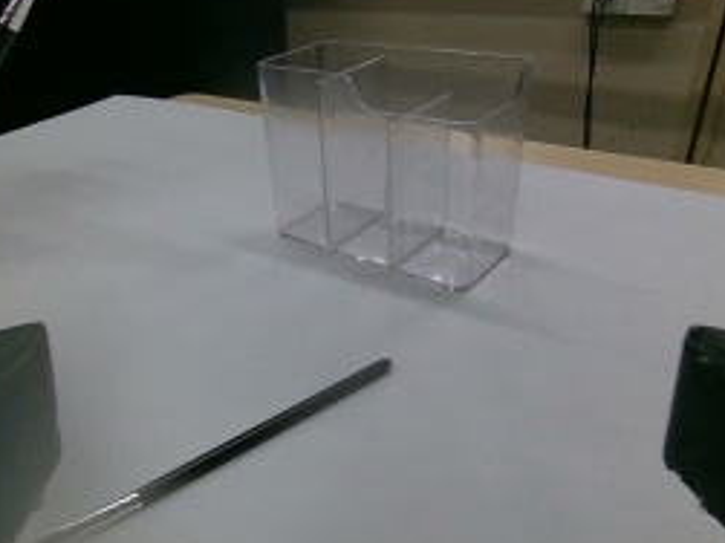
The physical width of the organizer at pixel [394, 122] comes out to 13.3 centimetres.
